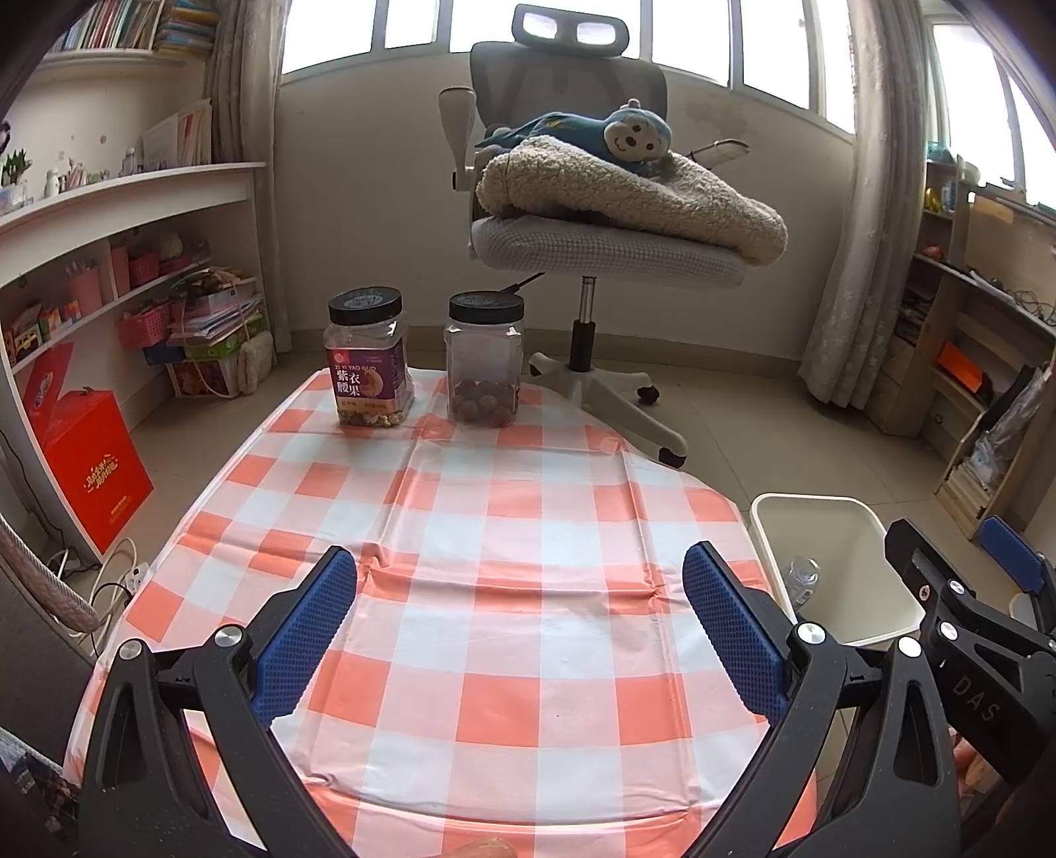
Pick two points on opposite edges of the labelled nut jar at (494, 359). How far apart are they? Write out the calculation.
Actual size ≈ 9.2 cm
Opposite edges: (447, 358), (522, 360)
Apparent size = sqrt((522 - 447)^2 + (360 - 358)^2) = 75 px
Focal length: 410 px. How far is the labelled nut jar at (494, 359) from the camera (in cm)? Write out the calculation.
Depth = focal length * actual size / apparent size = 410 * 9.2 / 75 = 50.3 cm
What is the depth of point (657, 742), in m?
0.21
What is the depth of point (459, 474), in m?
0.45
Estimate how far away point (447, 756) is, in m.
0.20
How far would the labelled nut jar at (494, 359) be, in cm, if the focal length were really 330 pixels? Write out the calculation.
Depth = focal length * actual size / apparent size = 330 * 9.2 / 75 = 40.5 cm
